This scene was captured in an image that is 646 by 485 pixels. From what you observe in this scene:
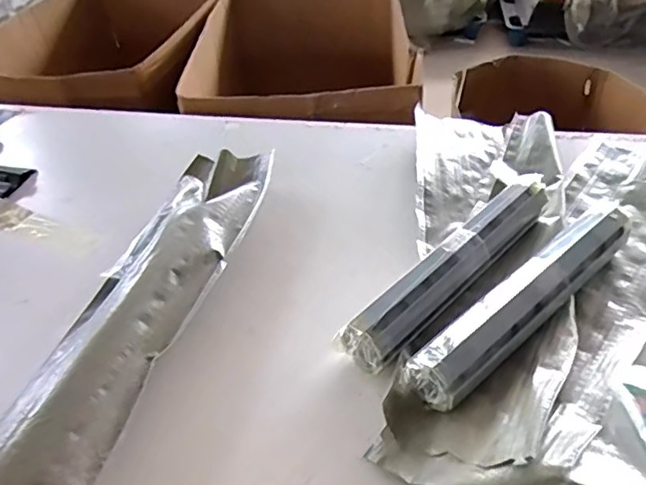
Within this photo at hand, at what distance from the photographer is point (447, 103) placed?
214.7 centimetres

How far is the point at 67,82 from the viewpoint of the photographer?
5.098ft

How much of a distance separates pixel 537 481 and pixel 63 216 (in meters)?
1.054

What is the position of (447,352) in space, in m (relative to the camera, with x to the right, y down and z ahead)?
(0.151, 0.133, 0.656)

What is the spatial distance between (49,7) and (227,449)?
75.51 inches

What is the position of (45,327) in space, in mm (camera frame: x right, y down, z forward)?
(-435, 134, 847)

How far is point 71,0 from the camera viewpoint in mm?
2066

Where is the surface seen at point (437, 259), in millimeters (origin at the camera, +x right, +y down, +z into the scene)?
(165, 24, 773)

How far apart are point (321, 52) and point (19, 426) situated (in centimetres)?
190.9

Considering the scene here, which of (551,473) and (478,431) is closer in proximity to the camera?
(551,473)

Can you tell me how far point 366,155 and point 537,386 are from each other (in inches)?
24.54

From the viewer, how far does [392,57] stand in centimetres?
220.9

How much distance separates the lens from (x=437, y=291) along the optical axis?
0.762 metres

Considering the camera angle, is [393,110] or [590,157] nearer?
[590,157]

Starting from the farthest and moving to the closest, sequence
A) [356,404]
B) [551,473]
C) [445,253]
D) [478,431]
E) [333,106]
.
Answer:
[333,106] > [445,253] > [356,404] > [478,431] > [551,473]

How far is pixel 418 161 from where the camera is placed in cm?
101.7

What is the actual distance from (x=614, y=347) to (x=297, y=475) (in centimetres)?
44.7

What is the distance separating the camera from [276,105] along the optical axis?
1357 millimetres

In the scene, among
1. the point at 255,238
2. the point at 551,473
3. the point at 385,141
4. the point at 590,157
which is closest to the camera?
the point at 551,473

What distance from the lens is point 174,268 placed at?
778 mm

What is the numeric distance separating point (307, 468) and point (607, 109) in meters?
2.089

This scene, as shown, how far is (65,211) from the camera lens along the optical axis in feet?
3.884

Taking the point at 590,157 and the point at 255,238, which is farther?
the point at 590,157
